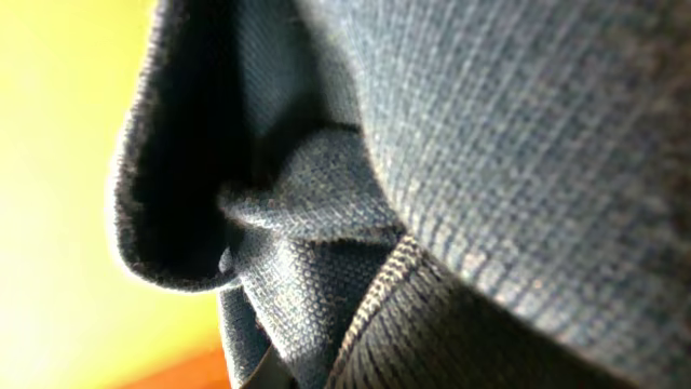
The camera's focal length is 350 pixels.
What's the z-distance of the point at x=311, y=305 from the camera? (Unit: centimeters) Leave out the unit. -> 7.2
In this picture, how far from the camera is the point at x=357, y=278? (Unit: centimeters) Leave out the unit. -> 7.2
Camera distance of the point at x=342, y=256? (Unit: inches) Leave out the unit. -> 2.9
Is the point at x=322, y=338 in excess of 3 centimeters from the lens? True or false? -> True
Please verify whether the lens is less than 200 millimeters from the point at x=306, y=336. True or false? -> True
